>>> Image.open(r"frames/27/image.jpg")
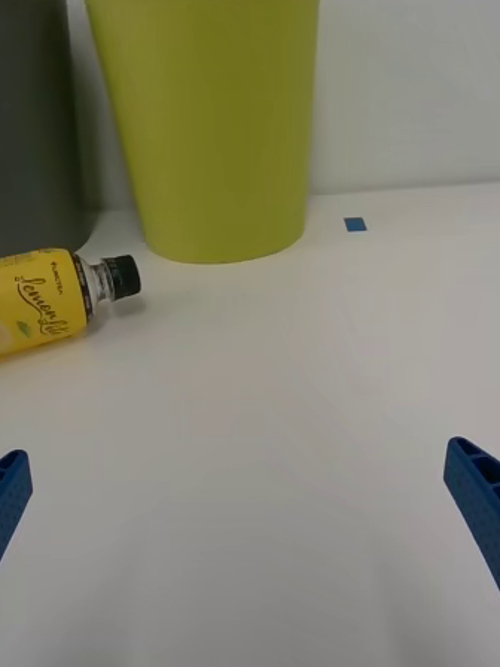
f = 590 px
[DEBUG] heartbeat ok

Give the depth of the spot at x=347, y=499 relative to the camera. 10.8 inches
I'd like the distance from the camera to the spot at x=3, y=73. 17.1 inches
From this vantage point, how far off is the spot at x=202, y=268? 20.0 inches
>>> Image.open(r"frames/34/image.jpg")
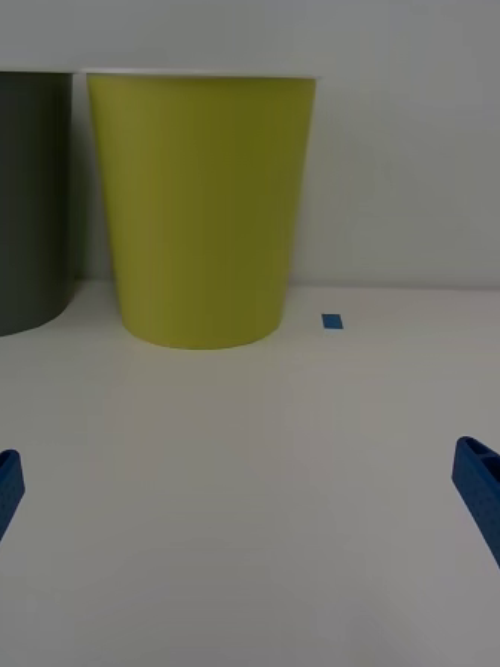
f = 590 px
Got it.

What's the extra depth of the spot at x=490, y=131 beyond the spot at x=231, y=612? 13.5 inches
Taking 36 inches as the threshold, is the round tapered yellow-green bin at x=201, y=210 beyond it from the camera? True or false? False
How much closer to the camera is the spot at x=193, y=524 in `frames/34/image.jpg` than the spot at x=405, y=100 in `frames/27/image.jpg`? 11.8 inches
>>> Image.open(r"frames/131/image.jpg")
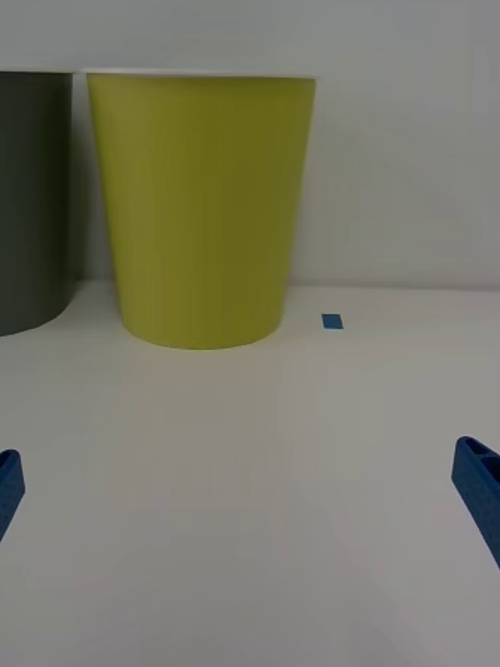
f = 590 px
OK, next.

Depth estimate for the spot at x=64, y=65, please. 22.6 inches
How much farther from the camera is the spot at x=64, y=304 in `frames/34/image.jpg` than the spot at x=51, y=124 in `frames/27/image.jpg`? 4.0 inches
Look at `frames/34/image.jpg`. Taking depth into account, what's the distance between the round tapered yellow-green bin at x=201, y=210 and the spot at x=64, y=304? 8.4 inches
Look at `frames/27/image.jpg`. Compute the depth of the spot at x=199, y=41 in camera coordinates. 15.8 inches
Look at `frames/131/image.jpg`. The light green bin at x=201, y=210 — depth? 17.8 inches
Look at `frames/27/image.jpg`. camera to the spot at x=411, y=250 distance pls 20.1 inches
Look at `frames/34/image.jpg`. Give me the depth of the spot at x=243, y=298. 19.8 inches
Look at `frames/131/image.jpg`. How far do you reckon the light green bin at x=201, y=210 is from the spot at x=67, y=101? 6.8 inches
